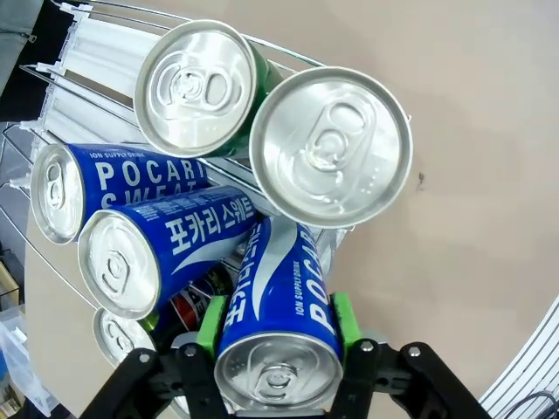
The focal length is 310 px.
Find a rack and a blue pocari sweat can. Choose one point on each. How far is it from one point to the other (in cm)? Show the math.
Rack: at (224, 170), depth ≈ 25.0 cm
Blue pocari sweat can: at (278, 353), depth ≈ 10.5 cm
Offset in the image plane ≈ 9.5 cm
Depth offset = 25.0 - 10.5 = 14.5 cm
Distance = sqrt(offset in the image plane^2 + depth offset^2) = sqrt(9.5^2 + 14.5^2) = 17.3 cm
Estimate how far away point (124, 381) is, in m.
0.084
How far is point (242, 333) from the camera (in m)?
0.104
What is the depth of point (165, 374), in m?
0.097
